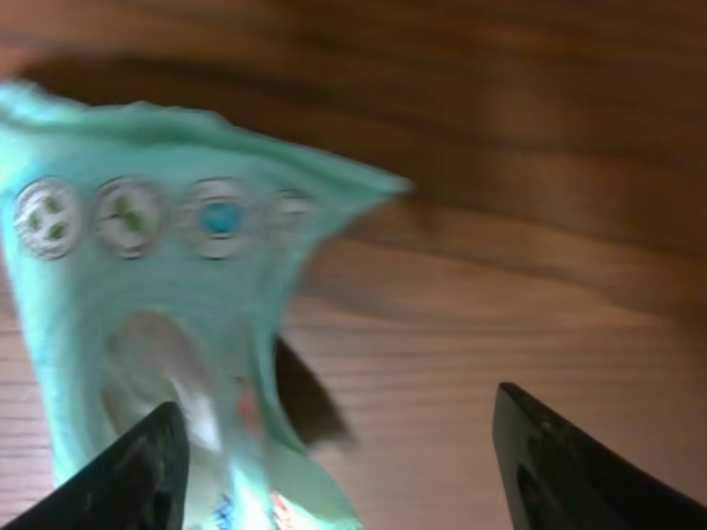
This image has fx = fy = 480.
<question>distance camera the table at (625,192)</question>
<answer>5.9in</answer>
<question>Work out how far the crumpled teal packet at (139,280) is from the camera's viewpoint.</question>
<answer>4.0in</answer>
<question>Farther one, pixel (586,293) or pixel (127,454)?</question>
<answer>Pixel (586,293)</answer>
<question>Checking: how far is pixel (340,287) from my camera right now?</question>
<answer>5.1in</answer>
<question>Estimate the distance between the camera and pixel (367,198).</question>
<answer>4.9in</answer>
<question>pixel (635,482) further than 1in from cam</question>
<answer>Yes</answer>
